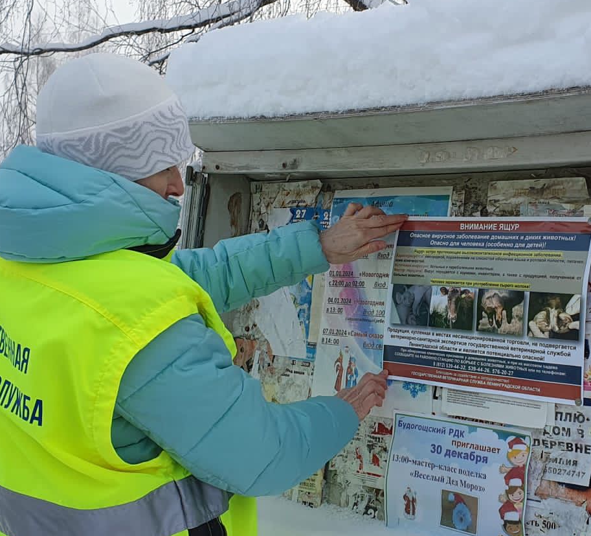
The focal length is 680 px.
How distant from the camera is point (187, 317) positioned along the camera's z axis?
2.98 feet

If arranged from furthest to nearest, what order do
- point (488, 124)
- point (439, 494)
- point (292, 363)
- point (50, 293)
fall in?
1. point (292, 363)
2. point (439, 494)
3. point (488, 124)
4. point (50, 293)

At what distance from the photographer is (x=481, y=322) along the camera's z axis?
1.27 m

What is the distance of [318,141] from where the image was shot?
4.29 feet

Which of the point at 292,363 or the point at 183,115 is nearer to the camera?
the point at 183,115

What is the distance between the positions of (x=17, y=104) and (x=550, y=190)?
3.09m

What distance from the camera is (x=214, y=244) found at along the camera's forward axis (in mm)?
1546

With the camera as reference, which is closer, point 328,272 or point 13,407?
point 13,407

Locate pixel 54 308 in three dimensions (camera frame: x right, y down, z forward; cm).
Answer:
(-32, 5, 90)

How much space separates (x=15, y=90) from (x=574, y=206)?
3152 mm

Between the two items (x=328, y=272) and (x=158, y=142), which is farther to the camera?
(x=328, y=272)

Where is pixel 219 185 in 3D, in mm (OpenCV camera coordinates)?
(-176, -193, 1561)

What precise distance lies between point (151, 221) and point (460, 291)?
62 centimetres

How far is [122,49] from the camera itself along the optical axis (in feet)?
12.1

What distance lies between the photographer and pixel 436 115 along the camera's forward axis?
106 centimetres

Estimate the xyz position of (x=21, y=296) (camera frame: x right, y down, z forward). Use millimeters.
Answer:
(-394, 41, 958)

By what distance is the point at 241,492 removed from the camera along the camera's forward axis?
0.96 m

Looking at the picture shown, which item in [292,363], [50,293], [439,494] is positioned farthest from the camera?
[292,363]

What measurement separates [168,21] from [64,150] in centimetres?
257

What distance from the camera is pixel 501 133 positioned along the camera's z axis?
1.12 metres

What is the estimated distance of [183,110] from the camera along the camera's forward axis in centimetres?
113

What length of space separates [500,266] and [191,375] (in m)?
0.65

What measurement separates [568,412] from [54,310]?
2.82 ft
